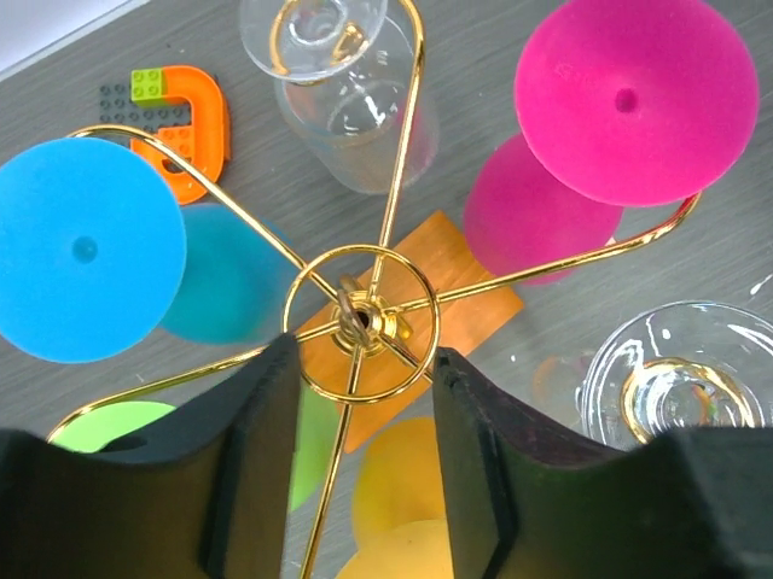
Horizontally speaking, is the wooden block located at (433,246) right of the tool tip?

Yep

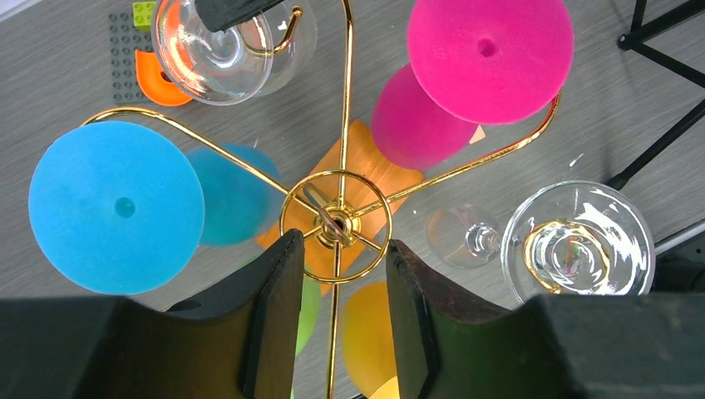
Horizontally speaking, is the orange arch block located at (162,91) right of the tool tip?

Nope

